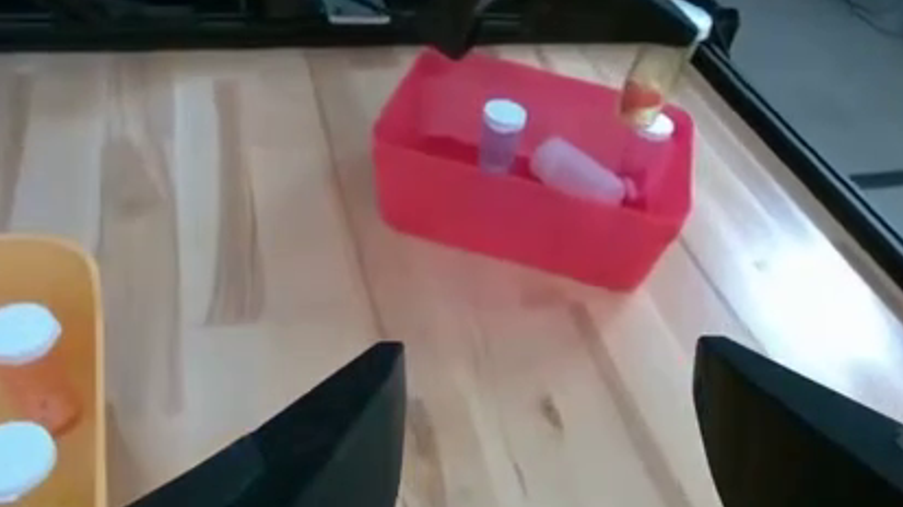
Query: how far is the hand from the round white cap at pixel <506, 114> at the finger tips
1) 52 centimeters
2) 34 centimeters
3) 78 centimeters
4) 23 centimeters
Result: 2) 34 centimeters
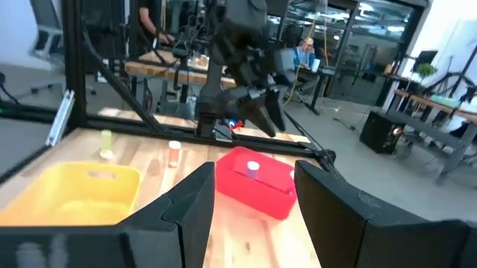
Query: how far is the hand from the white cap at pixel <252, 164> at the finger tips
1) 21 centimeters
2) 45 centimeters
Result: 2) 45 centimeters
